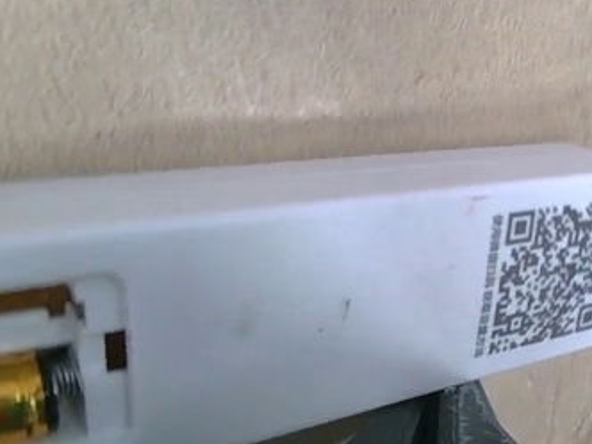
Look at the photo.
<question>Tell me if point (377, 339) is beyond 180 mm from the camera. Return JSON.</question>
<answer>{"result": false}</answer>
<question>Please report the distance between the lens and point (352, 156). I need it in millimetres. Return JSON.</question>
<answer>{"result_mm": 124}</answer>
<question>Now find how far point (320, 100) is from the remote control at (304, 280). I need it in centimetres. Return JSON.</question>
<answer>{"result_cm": 3.1}</answer>
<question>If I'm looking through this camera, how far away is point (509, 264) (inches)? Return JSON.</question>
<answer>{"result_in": 4.6}</answer>
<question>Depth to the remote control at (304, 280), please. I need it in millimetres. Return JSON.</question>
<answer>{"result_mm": 103}</answer>
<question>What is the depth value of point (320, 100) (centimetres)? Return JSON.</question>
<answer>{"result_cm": 11.9}</answer>
